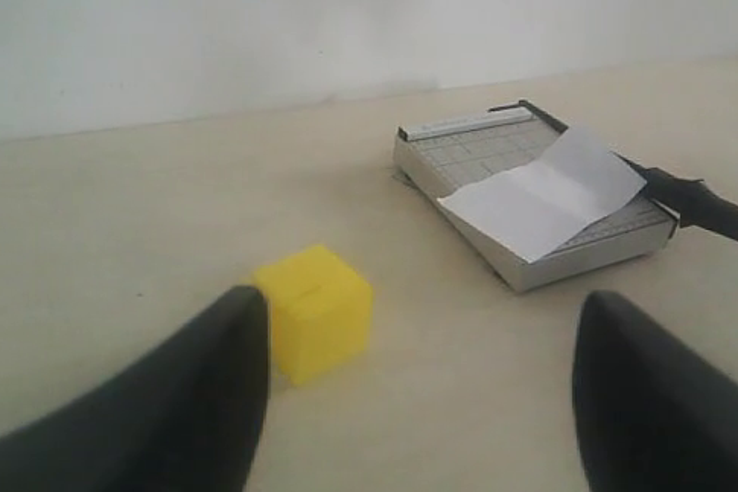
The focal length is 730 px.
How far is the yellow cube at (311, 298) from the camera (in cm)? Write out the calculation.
Physical size ≈ 8.3 cm
Endpoints: (294, 255), (338, 362)
Size in the image = √((338 - 294)² + (362 - 255)²) = 116 px
Depth = focal length × physical size / size in the image = 730 × 8.3 / 116 = 52.2 cm
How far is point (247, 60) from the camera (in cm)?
78.8
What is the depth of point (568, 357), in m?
0.567
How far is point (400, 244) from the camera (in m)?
0.659
